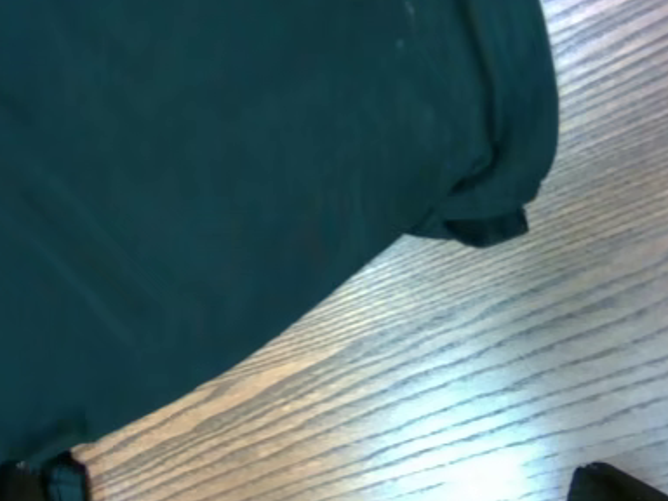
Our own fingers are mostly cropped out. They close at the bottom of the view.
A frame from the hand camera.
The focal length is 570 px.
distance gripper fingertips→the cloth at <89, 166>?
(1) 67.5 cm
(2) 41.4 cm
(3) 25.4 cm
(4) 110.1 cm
3
